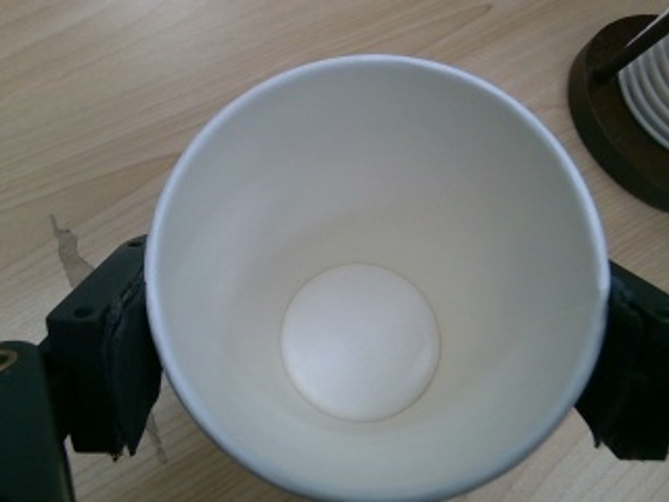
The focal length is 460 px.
Need depth of the cup @ (375, 272) from the camera. Reply in plain English. Its depth is about 12.4 centimeters.
How far back from the lens is the point at (611, 457)? Reply in plain English. That's 17.2 centimeters.
Which one's further back, the point at (74, 61) or the point at (122, 302)? Reply in plain English. The point at (74, 61), it's more distant.
Out of the point at (88, 431) and the point at (387, 26), which is closer in? Reply in plain English. The point at (88, 431) is nearer the lens.
